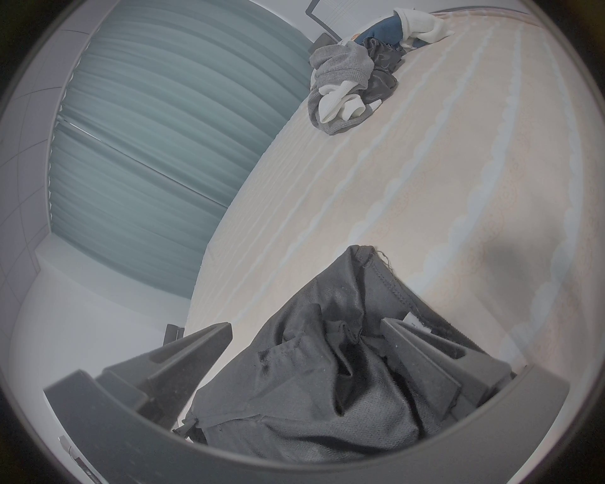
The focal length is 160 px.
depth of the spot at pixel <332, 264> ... 148 millimeters
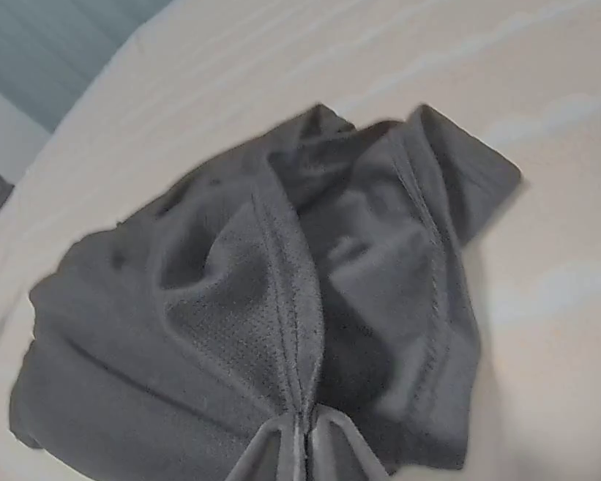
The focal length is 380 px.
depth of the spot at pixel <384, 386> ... 117 millimeters
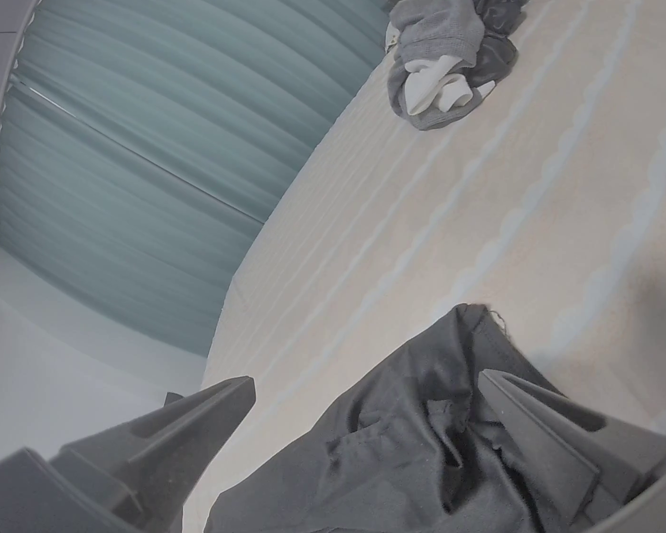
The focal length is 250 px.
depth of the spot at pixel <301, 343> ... 349 millimeters
